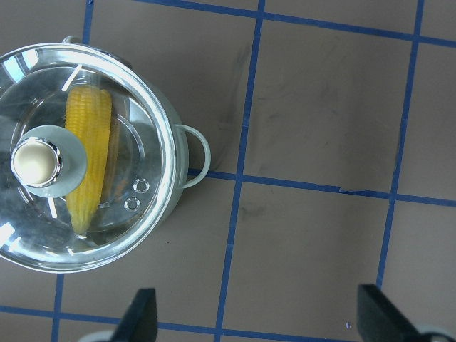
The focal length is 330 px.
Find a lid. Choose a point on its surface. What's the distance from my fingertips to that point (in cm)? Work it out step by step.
Where the fingertips would meet: pixel (254, 292), depth: about 16.0 cm
Lid: pixel (64, 165), depth: about 29.7 cm
Ahead = object depth - fingertip depth = 29.7 - 16.0 = 13.7 cm
Right of the fingertips: about -16.2 cm
Down from the fingertips: about -6.3 cm
Distance = sqrt(ahead^2 + right^2 + down^2) = sqrt(13.7^2 + (-16.2)^2 + (-6.3)^2) = 22.1 cm
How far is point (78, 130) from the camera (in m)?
0.38
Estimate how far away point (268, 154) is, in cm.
48.7
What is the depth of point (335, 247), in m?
0.50
